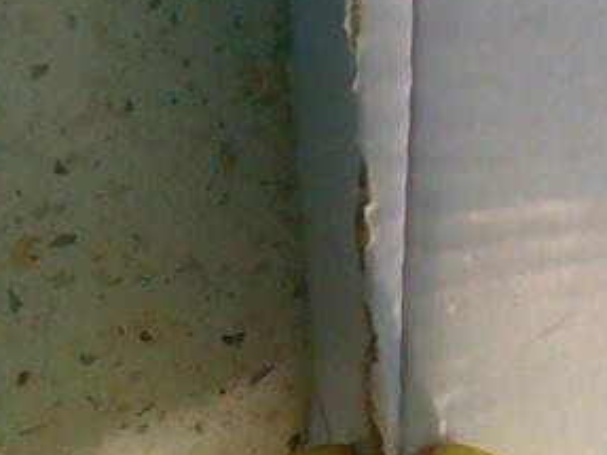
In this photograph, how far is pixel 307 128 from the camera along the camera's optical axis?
0.095 m

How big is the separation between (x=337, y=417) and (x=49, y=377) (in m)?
0.033

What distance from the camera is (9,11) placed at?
80 mm

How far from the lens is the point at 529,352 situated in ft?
0.333

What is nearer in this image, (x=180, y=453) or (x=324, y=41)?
(x=324, y=41)

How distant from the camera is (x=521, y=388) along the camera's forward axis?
103 millimetres

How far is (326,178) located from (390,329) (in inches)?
0.71

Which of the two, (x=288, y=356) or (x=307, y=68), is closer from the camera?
(x=307, y=68)

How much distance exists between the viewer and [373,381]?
88mm

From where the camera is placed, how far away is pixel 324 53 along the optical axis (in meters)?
0.086

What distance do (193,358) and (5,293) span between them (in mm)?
25

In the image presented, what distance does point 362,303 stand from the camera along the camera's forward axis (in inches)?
3.44

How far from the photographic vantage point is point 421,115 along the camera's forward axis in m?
0.084

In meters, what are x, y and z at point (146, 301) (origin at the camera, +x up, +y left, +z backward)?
(-0.009, 0.018, -0.098)

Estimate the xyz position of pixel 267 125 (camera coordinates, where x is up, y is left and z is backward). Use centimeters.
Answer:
(1.2, 0.4, -10.0)

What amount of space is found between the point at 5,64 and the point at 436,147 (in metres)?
0.044

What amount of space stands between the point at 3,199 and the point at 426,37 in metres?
0.046

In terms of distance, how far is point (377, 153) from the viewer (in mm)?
83

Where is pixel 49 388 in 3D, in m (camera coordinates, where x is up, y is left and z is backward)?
(-0.018, 0.028, -0.095)

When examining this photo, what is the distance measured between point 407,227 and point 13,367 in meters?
0.045
